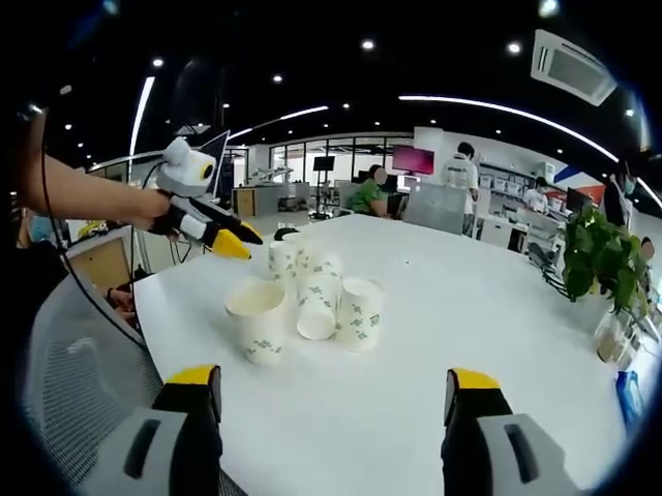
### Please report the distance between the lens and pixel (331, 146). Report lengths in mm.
5064

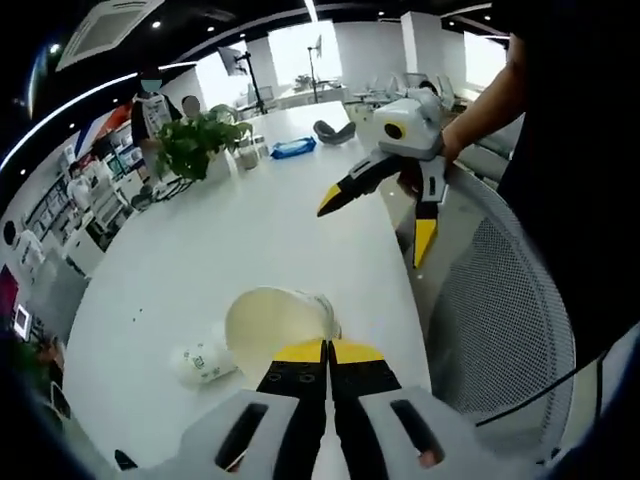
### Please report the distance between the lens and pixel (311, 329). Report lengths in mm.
109

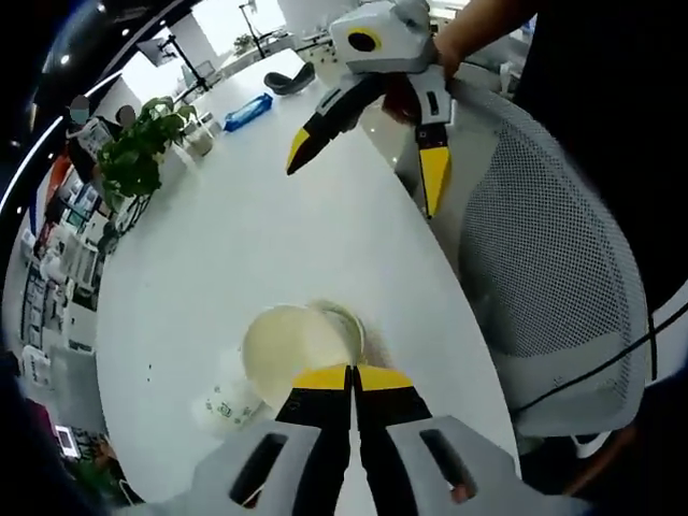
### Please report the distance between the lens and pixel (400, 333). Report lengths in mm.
248

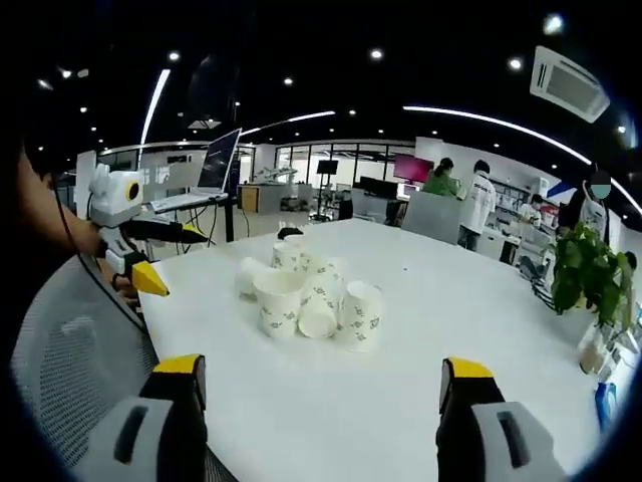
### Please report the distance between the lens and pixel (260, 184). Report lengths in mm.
4928

